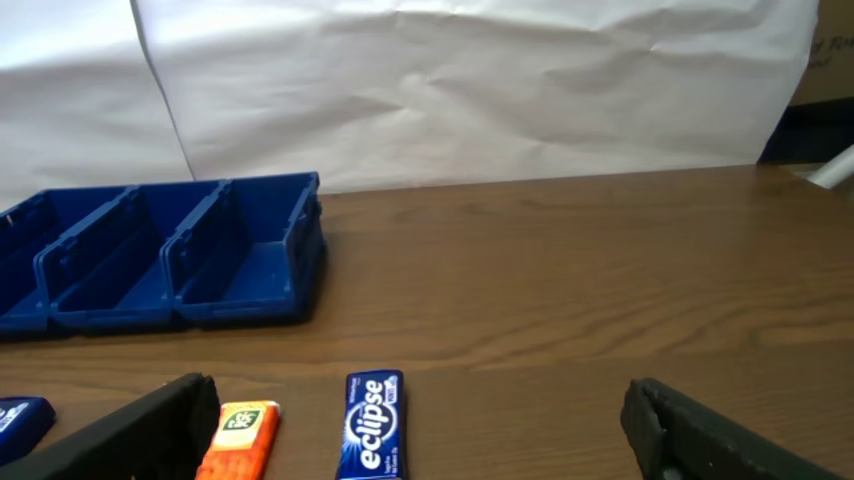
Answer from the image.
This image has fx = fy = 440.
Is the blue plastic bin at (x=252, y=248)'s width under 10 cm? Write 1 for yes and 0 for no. 0
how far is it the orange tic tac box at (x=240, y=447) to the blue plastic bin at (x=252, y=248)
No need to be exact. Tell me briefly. About 28 cm apart.
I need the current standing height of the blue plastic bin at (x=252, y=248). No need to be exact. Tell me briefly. Its top is 8 cm up.
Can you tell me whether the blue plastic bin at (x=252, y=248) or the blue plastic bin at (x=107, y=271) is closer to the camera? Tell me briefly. Looks like the blue plastic bin at (x=107, y=271).
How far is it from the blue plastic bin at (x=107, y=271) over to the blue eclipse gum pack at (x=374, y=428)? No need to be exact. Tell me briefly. My estimate is 31 cm.
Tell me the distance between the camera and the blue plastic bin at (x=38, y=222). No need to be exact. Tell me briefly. Its depth is about 44 cm.
